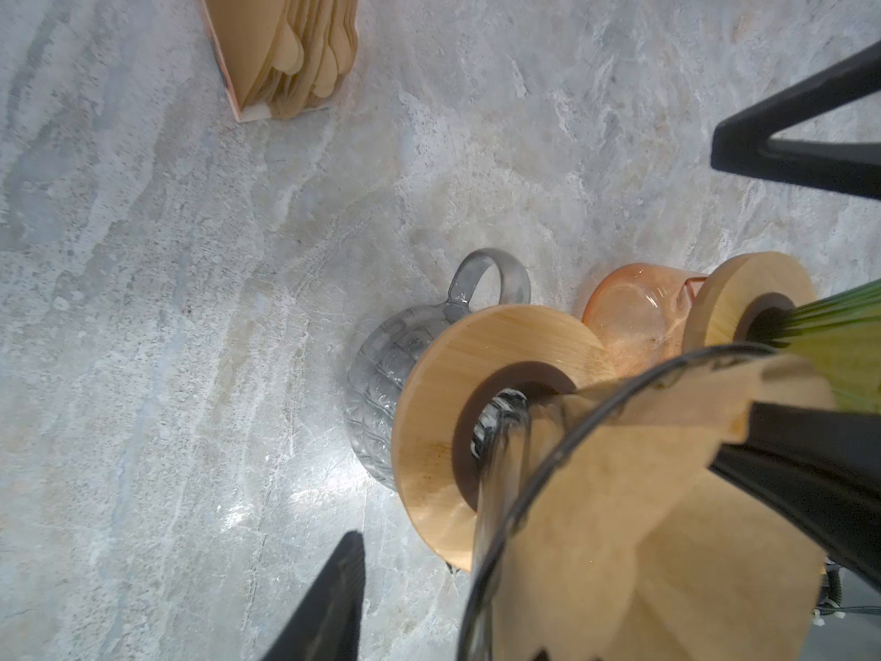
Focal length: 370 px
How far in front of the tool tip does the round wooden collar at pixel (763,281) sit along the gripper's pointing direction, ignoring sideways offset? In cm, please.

Around 12.3 centimetres forward.

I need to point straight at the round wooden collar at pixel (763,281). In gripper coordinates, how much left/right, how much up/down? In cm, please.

Move the gripper 17.6 centimetres to the right and 2.6 centimetres up.

